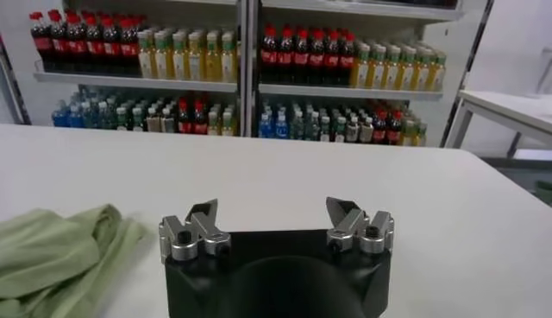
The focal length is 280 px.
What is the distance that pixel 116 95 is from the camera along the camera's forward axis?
1.45m

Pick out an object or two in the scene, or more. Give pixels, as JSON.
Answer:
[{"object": "shirt", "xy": [61, 258]}]

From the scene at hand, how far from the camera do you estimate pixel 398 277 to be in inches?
10.23

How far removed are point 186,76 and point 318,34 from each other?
627 millimetres

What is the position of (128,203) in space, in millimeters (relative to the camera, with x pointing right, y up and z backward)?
(-176, -51, -330)

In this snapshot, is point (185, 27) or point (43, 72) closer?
point (43, 72)

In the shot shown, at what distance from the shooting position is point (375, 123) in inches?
54.62

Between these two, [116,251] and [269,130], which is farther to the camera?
[269,130]

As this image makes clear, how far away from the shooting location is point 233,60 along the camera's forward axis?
1.27 m

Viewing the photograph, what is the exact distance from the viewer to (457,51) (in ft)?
4.12

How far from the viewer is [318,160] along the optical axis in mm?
471

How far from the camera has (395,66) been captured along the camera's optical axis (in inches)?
50.79

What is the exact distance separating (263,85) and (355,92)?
0.42 meters

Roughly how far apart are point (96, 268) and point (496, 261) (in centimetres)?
38.3

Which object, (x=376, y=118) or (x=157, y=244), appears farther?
(x=376, y=118)

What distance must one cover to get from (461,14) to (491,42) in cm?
88.5

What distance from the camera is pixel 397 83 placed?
4.353ft

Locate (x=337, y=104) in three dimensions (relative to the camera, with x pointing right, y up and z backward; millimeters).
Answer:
(330, 315, -1590)
